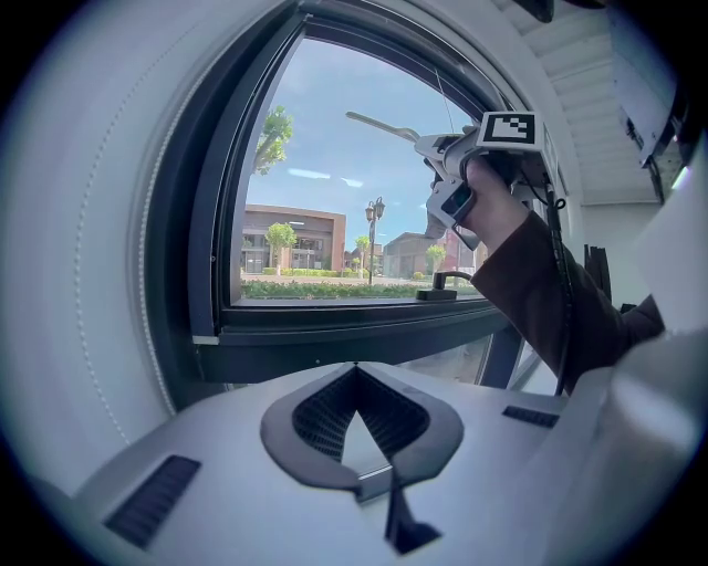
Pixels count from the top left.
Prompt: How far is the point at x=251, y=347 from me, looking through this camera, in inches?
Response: 7.2 inches or so.

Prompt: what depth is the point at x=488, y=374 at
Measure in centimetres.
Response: Estimated at 54.1 centimetres.

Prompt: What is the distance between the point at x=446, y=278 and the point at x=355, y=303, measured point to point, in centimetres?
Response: Roughly 25.6 centimetres in a straight line.

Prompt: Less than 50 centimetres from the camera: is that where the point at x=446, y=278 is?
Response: Yes

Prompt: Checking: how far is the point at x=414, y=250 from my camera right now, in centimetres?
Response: About 39.1 centimetres.

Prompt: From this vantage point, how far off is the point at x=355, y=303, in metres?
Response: About 0.264 metres.

